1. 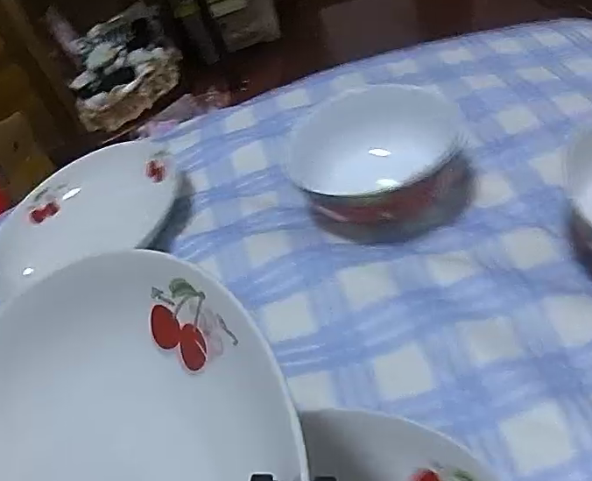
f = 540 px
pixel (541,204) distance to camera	32 centimeters
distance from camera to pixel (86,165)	48 centimeters
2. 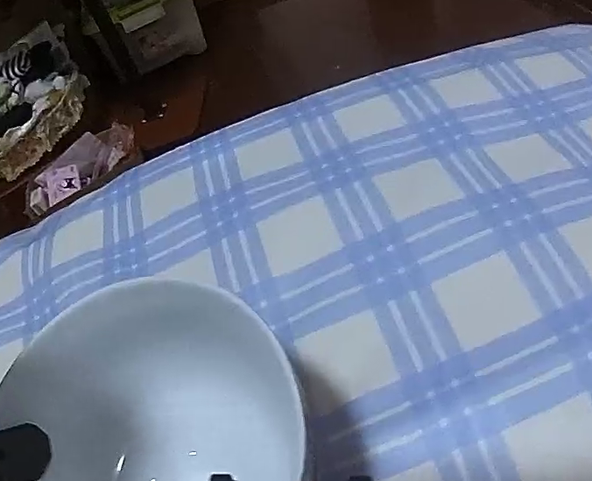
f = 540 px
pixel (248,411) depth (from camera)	15 centimeters
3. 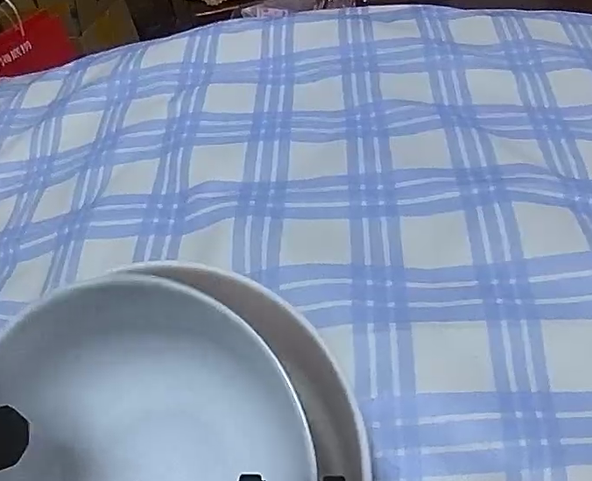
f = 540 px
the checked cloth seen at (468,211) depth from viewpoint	23 centimeters
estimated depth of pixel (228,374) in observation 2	15 centimeters
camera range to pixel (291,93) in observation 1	47 centimeters
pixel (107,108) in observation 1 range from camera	124 centimeters
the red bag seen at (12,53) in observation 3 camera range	82 centimeters
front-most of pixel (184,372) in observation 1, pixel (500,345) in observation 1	pixel (184,372) in observation 1
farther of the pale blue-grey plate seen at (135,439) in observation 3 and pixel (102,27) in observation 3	pixel (102,27) in observation 3
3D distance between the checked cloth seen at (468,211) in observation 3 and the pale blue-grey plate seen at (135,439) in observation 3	16 centimeters
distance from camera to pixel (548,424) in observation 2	14 centimeters
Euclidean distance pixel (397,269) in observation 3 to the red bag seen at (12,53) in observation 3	88 centimeters
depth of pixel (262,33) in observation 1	161 centimeters
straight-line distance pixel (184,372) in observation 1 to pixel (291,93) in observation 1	36 centimeters
